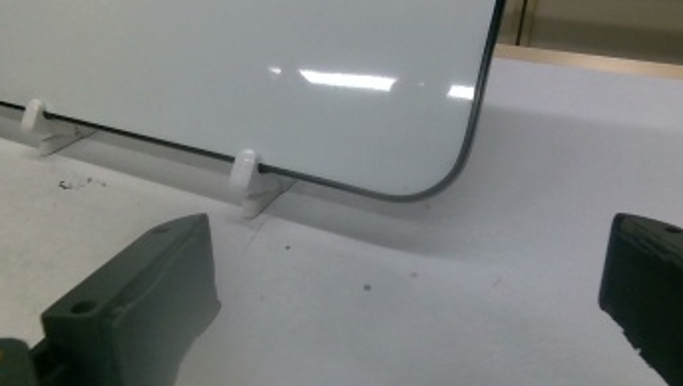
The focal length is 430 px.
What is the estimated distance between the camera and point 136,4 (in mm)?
264

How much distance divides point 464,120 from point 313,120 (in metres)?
0.072

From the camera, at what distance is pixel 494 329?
0.166 m

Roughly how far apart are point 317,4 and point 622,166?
0.642ft

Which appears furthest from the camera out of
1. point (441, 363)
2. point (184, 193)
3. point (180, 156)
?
point (180, 156)

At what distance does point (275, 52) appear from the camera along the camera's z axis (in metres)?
0.223

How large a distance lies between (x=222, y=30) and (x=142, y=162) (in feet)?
0.337

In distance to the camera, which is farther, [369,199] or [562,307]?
[369,199]

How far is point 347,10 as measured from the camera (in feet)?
0.688

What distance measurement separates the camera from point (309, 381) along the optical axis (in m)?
0.156

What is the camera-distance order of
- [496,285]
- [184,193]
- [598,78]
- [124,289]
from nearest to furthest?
[124,289], [496,285], [184,193], [598,78]

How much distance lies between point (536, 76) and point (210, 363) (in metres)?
0.324

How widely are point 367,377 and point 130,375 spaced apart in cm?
10.7

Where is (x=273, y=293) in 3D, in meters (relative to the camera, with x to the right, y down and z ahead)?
(-0.029, 0.044, 0.190)

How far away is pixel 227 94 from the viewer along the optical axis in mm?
232

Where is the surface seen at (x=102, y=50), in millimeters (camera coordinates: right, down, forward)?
(-144, -86, 272)

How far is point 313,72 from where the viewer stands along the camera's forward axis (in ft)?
0.702

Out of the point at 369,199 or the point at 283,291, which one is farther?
the point at 369,199

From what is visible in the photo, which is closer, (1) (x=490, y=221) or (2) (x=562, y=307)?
(2) (x=562, y=307)

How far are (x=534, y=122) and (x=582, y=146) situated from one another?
0.123 feet

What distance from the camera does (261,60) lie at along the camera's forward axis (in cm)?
22.6

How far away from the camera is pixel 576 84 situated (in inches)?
13.23

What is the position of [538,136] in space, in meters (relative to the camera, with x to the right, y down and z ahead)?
(0.129, -0.037, 0.276)
